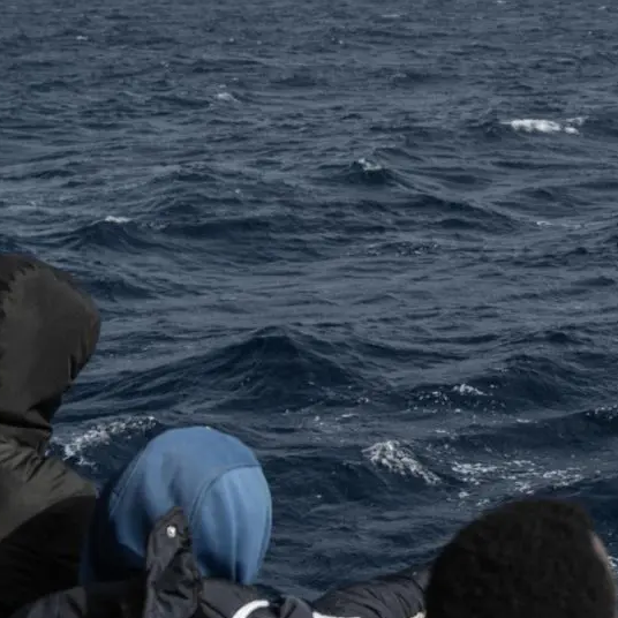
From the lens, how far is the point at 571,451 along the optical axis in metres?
12.4

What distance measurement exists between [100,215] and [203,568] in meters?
19.6

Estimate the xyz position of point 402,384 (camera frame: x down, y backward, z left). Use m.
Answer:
(0.58, -14.00, -0.72)

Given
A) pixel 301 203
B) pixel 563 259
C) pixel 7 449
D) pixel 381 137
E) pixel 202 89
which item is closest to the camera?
pixel 7 449

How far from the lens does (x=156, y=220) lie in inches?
862

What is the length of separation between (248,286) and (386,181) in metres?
6.82

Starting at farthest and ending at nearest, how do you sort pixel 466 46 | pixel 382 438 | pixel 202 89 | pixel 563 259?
pixel 466 46, pixel 202 89, pixel 563 259, pixel 382 438

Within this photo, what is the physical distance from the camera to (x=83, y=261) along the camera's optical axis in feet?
64.0

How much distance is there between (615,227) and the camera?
68.6 ft

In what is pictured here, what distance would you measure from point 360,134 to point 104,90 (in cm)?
1089

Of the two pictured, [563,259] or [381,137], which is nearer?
[563,259]

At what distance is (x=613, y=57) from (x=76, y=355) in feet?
156

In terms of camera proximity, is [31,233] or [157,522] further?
[31,233]

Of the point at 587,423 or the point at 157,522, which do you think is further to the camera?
the point at 587,423

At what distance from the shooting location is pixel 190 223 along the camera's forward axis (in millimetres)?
21589

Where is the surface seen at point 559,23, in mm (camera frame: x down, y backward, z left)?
(-10950, -69581, -9623)

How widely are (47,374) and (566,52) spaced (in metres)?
50.0

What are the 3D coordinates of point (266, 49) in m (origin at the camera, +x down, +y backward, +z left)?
(-7.83, -54.63, 1.27)

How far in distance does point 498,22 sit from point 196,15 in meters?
15.4

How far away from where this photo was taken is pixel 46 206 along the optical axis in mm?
23403

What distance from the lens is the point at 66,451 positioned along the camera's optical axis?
1217 centimetres

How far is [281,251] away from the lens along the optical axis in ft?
65.2

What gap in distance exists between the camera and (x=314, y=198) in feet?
77.3
